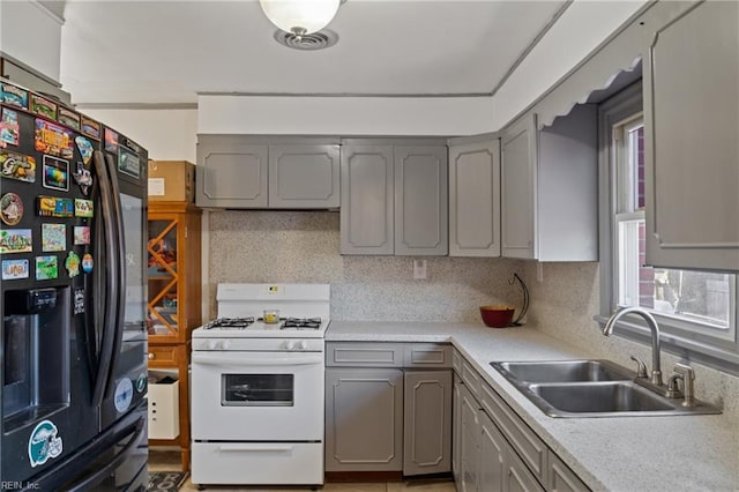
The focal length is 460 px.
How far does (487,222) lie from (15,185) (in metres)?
2.31

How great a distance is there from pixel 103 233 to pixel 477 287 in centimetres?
251

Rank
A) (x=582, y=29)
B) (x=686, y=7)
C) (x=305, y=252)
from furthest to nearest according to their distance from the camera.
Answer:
(x=305, y=252) → (x=582, y=29) → (x=686, y=7)

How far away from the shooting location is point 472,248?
2910mm

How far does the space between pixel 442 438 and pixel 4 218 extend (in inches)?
96.7

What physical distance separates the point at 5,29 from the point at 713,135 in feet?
7.33

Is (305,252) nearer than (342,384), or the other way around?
(342,384)

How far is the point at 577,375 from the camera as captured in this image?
6.74 ft

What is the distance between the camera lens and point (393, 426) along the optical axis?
280cm

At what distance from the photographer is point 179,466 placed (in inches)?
120

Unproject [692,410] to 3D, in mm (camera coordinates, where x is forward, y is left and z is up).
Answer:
(1449, -1008, -514)

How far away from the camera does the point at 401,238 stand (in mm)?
3068

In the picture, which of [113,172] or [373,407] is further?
[373,407]

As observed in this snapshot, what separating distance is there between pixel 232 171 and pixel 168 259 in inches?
28.1

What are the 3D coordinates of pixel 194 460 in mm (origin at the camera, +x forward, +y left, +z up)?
(2707, 1021, -1250)

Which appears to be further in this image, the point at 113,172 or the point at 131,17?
the point at 131,17

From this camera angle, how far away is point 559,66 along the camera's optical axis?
199 cm

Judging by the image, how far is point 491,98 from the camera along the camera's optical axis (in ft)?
10.1

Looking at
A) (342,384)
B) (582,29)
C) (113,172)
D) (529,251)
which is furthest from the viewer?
(342,384)

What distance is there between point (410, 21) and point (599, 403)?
178 centimetres

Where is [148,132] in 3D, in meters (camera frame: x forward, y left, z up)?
(3.36, 1.60, 0.82)

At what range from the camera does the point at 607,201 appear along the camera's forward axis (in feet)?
7.28

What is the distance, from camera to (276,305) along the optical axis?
3232 mm
